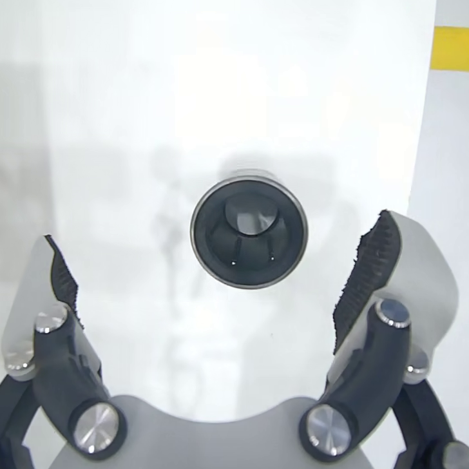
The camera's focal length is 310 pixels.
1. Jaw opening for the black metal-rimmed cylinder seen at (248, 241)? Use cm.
~4.9 cm
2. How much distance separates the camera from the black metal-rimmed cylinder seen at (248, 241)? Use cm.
~13.7 cm
